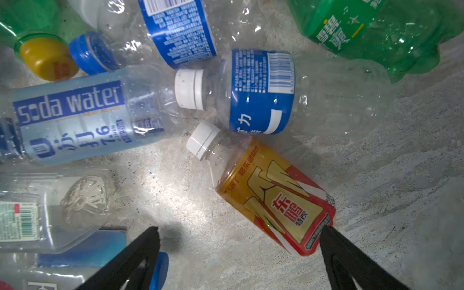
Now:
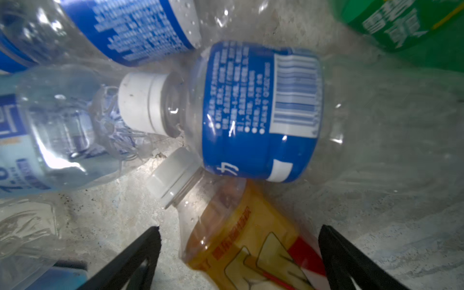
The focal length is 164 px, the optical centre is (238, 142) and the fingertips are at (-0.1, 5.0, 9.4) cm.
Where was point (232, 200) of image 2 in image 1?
[245, 144]
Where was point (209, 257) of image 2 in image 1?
[237, 175]
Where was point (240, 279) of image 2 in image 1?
[257, 187]
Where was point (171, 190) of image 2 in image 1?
[203, 146]
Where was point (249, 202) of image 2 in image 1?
[256, 143]
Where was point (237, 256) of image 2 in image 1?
[254, 172]
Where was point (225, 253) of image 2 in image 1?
[246, 171]
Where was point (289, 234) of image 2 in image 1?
[285, 162]
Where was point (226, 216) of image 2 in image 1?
[243, 151]
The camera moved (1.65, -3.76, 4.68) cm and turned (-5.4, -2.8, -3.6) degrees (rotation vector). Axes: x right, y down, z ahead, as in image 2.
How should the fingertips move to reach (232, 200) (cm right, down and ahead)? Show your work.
Same point in image 1: (245, 144)
Lens distortion: small
With the camera's turn undone = (245, 144) rotated by (5.4, 2.8, 3.6) degrees = (253, 129)
Parallax in y = 129 − 200 = -71 px
Pixels from centre = 129 − 142 = -13 px
Depth = (focal length × move down − pixels from centre × move ahead) ÷ parallax = (164 × (-3.76) − (-13) × 4.68) ÷ (-71) = (-616.64 − (-60.84)) ÷ (-71) = -555.8 ÷ (-71) = 7.8 cm
Right of the camera ≈ -0.3 cm
Down from the camera ≈ 2.6 cm
Offset = (right, down, depth) − fingertips = (-0.3, 2.6, 7.8) − (-0.1, 5.0, 9.4) = (-0.2, -2.4, -1.6) cm
Would the fingertips close on that exact spot? no
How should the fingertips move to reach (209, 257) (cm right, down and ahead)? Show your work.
Same point in image 1: (237, 175)
Lens distortion: small
With the camera's turn undone = (237, 175) rotated by (5.4, 2.8, 3.6) degrees = (243, 159)
Parallax in y = 159 − 257 = -98 px
Pixels from centre = 159 − 142 = 17 px
Depth = (focal length × move down − pixels from centre × move ahead) ÷ parallax = (164 × (-3.76) − 17 × 4.68) ÷ (-98) = (-616.64 − 79.56) ÷ (-98) = -696.2 ÷ (-98) = 7.1 cm
Right of the camera ≈ -1.3 cm
Down from the camera ≈ 4.7 cm
Offset = (right, down, depth) − fingertips = (-1.3, 4.7, 7.1) − (-0.1, 5.0, 9.4) = (-1.2, -0.3, -2.3) cm
Would the fingertips close on that exact spot? maybe
